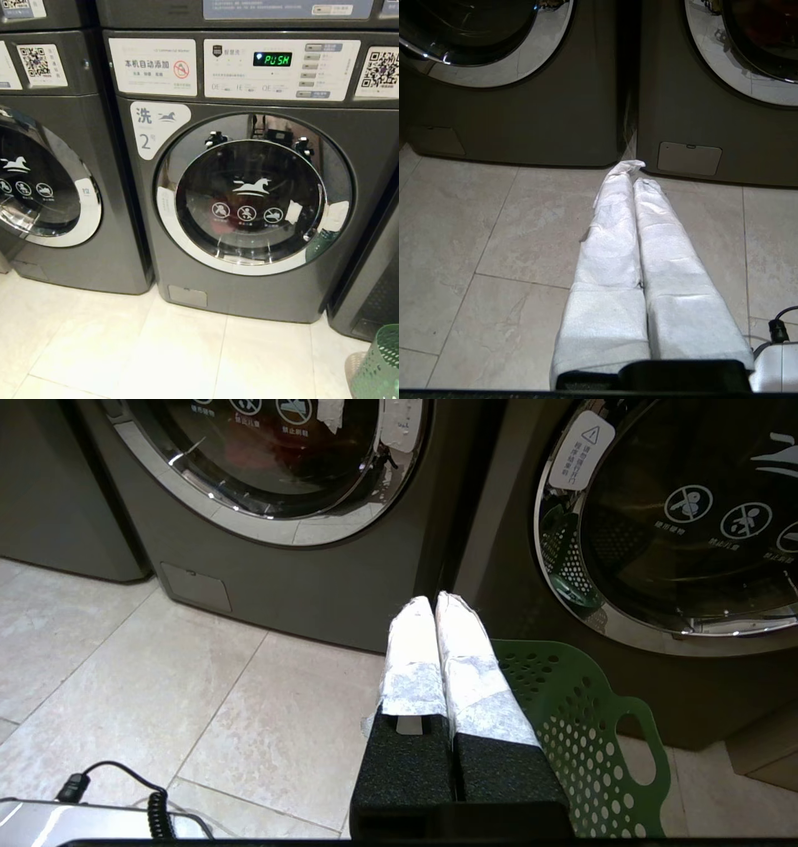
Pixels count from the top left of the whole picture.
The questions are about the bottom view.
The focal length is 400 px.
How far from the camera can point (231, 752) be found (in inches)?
31.46

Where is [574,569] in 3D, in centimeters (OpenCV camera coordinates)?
(27.6, -8.2, 61.7)

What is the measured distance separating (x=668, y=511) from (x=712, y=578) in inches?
5.40

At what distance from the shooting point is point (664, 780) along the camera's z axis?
1.595 feet

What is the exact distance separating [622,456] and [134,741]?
3.173 ft

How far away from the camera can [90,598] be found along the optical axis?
3.325 feet

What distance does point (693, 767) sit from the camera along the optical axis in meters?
0.845

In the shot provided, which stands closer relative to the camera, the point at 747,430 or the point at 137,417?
the point at 747,430

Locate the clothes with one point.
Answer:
(255, 451)

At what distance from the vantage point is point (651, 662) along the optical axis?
27.74 inches

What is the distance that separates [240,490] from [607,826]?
80.4cm

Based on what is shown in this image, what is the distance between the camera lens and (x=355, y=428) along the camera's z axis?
0.590 meters

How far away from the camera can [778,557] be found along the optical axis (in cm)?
52.5

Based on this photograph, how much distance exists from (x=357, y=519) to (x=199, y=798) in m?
0.588

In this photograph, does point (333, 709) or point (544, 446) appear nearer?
point (544, 446)

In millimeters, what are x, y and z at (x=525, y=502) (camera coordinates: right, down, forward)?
(187, -174, 577)

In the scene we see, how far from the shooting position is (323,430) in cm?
60.5

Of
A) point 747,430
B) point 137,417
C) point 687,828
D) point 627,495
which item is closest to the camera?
point 747,430
